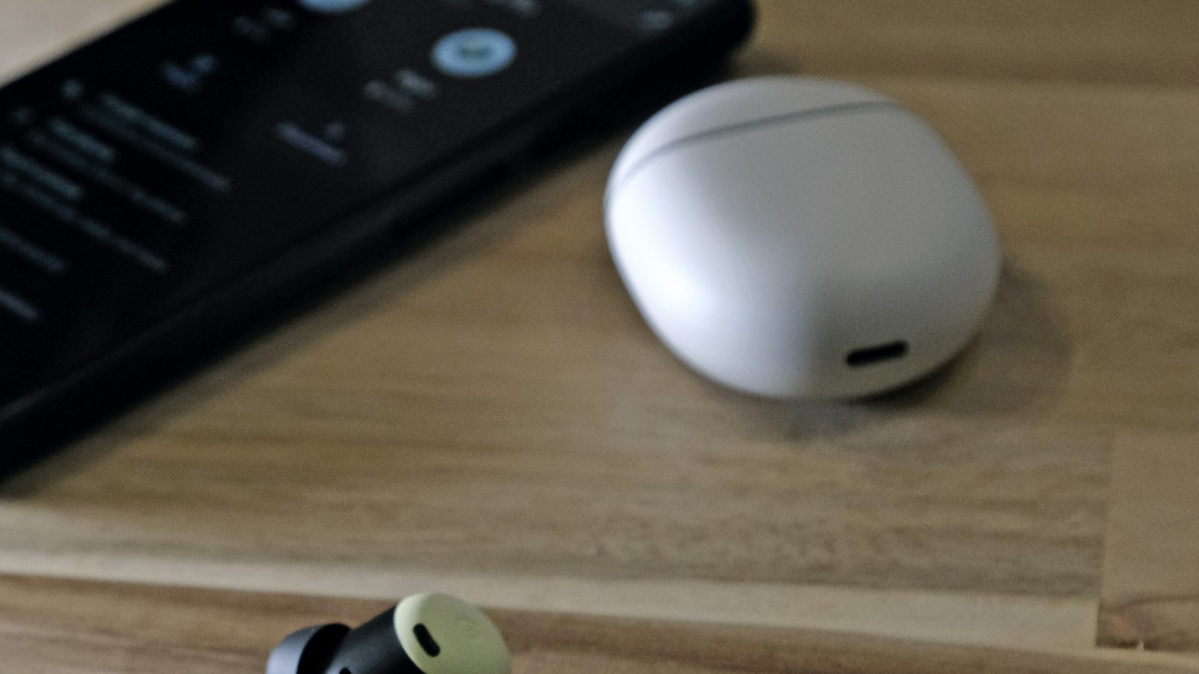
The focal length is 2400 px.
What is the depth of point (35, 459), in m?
0.331
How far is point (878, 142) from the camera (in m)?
0.336
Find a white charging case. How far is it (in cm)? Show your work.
Pixel: (801, 240)
Endpoints: (607, 187), (995, 293)
Apparent size = sqrt((995 - 607)^2 + (293 - 187)^2) = 402 px
Actual size: about 5.4 cm
Depth = focal length * actual size / apparent size = 2400 * 5.4 / 402 = 32.2 cm
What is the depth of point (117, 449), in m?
0.334
